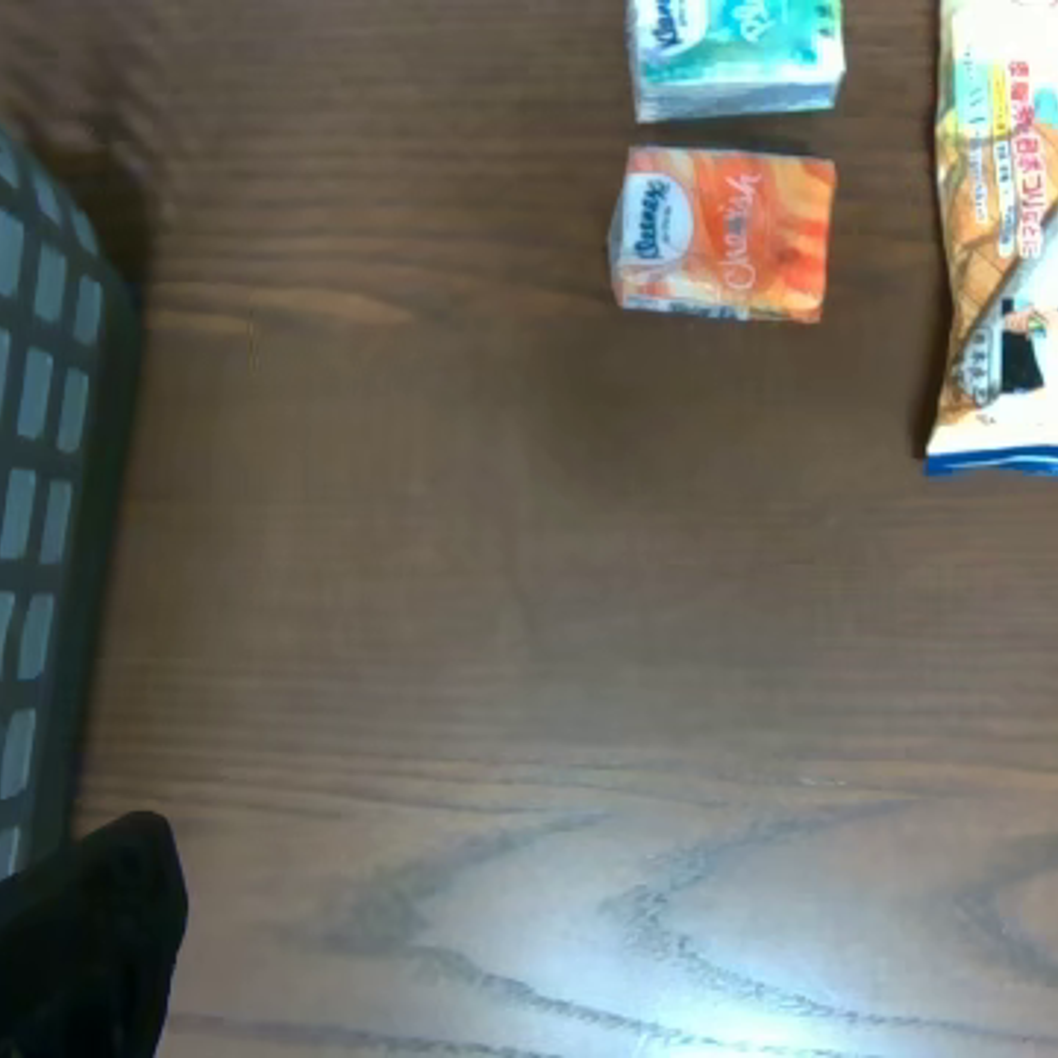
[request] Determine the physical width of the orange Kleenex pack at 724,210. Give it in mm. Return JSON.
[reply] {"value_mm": 73}
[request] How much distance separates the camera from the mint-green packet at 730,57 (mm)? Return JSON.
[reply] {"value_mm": 329}
